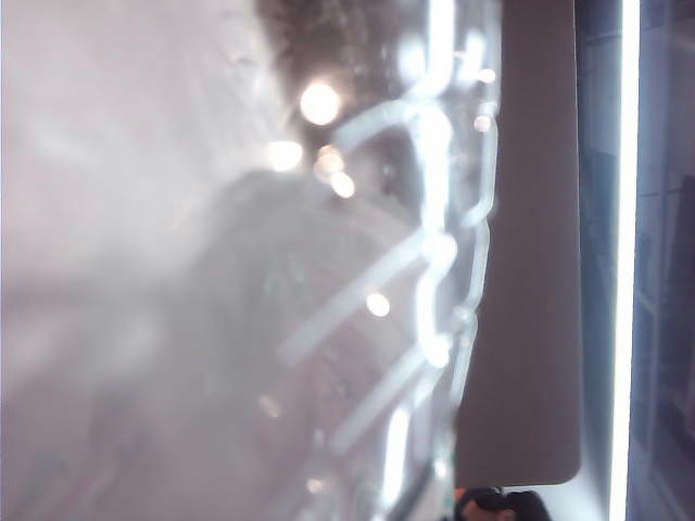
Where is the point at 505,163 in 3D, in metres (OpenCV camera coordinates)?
(0.166, -0.105, 0.542)

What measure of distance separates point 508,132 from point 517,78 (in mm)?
55

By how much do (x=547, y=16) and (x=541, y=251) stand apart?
24.7cm

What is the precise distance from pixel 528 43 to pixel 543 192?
0.16 m

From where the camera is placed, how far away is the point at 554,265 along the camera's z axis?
0.57 m

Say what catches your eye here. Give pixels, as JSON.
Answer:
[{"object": "bottle", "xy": [380, 272]}]

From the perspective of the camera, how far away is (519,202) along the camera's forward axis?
557 millimetres

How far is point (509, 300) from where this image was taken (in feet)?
1.93

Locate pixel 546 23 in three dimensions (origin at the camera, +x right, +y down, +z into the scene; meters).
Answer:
(0.195, -0.238, 0.502)

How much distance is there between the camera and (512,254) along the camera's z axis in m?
0.57

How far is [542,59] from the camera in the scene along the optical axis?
1.681ft

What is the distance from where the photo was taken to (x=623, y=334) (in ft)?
10.69

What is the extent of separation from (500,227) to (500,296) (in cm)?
8.5

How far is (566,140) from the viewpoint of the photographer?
533 mm

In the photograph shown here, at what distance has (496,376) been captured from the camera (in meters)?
0.62
